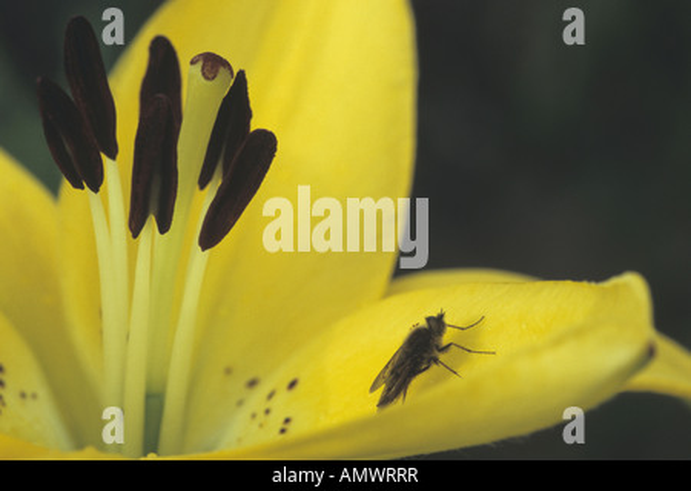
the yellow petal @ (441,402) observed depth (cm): 20.5
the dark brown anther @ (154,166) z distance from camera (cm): 24.7
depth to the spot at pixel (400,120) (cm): 27.5
